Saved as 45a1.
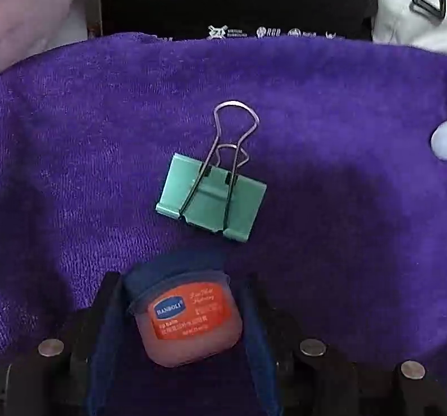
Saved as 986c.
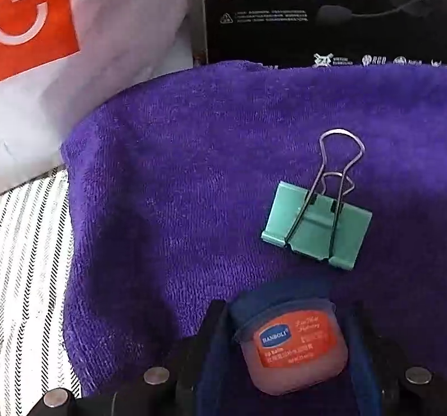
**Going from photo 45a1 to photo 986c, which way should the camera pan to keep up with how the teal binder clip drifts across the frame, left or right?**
right

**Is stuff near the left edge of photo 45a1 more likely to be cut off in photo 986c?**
no

